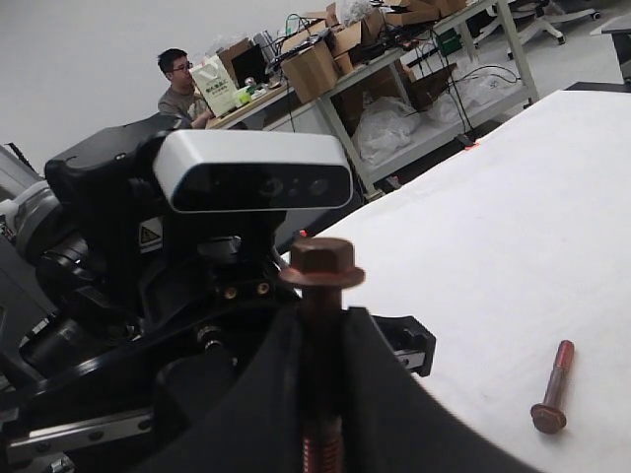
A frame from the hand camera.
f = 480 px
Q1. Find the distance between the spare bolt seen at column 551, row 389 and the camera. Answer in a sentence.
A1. The distance between the lens and the spare bolt seen at column 551, row 389 is 31.2 centimeters.

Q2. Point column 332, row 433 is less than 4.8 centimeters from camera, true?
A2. no

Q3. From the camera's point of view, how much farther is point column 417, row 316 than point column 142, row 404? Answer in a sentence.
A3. In this image, point column 417, row 316 is behind point column 142, row 404 by roughly 29.9 centimeters.

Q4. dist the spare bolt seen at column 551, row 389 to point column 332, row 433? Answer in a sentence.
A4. The estimated distance from point column 332, row 433 to the spare bolt seen at column 551, row 389 is 26.0 centimeters.

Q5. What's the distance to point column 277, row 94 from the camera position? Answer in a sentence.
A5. From the viewpoint of this photo, point column 277, row 94 is 279.1 centimeters away.

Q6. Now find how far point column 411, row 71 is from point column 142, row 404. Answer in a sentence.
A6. Going straight from point column 142, row 404 to point column 411, row 71 covers 303.3 centimeters.

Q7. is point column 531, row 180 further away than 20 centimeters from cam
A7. yes

